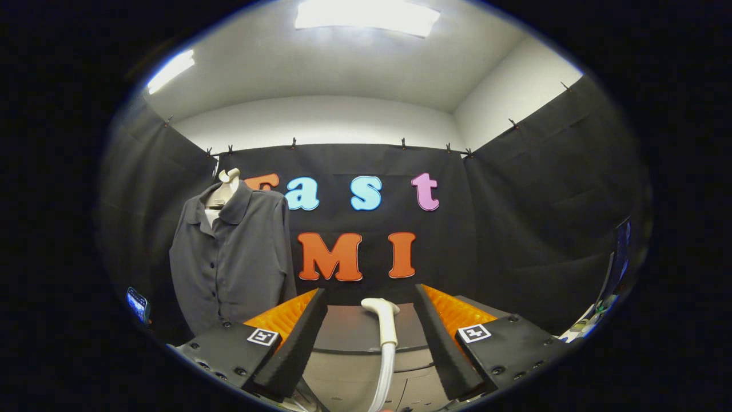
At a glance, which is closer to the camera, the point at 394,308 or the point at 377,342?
the point at 377,342

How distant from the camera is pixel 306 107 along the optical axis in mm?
2020

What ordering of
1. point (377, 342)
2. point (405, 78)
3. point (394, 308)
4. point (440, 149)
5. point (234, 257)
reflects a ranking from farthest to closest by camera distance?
point (405, 78) > point (440, 149) > point (394, 308) > point (234, 257) > point (377, 342)

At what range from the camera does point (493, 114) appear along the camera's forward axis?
152.6 cm

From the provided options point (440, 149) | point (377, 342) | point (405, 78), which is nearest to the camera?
point (377, 342)

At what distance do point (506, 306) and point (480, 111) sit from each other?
2467 mm

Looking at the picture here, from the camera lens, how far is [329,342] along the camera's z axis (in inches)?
11.63

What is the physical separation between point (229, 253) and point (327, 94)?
2.726 m

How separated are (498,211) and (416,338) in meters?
1.198

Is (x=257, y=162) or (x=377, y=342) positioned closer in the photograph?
(x=377, y=342)

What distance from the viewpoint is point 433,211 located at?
1.256 m

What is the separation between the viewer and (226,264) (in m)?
0.360

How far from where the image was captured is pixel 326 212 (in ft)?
3.618

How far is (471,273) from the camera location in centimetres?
114.6

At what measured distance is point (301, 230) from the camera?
3.380 ft

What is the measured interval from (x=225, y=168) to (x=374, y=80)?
2192 mm

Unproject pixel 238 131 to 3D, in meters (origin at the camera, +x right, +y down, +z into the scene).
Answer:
(-1.741, -1.150, 1.719)

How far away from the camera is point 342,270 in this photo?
1003 millimetres

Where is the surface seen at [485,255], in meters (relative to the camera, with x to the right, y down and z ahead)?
(0.864, 0.406, 1.151)

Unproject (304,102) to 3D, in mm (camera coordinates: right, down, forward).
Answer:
(-942, -1724, 2055)

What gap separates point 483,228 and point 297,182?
139.8 centimetres

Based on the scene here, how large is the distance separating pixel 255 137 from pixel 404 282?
231.1cm

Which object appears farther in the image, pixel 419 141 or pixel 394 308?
pixel 419 141
